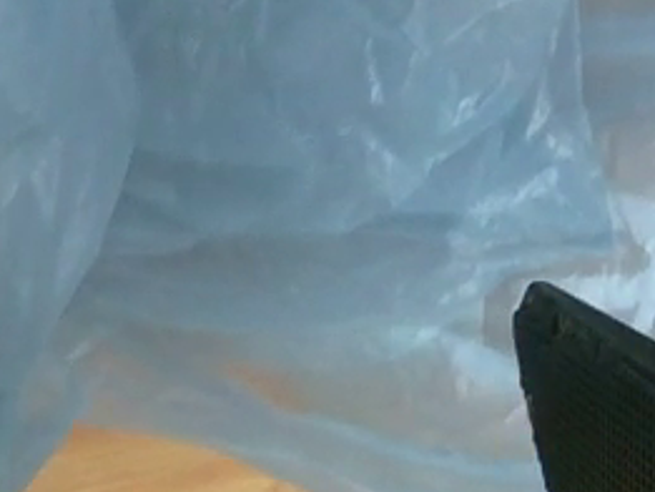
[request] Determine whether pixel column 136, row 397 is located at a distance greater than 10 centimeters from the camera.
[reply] yes
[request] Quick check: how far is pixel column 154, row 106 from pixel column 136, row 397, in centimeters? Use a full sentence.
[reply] The segment joining pixel column 154, row 106 and pixel column 136, row 397 has a length of 6.0 centimeters.
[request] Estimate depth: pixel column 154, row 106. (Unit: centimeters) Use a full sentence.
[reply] The camera sees pixel column 154, row 106 at a depth of 18.1 centimeters.
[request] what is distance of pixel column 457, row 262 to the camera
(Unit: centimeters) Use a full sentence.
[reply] Pixel column 457, row 262 appears at a camera distance of 18.9 centimeters.
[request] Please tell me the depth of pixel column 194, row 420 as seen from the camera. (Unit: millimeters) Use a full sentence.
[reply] From the lens, pixel column 194, row 420 is about 210 millimeters away.
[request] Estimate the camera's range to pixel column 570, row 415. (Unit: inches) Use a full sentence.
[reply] The estimated depth of pixel column 570, row 415 from the camera is 5.4 inches.
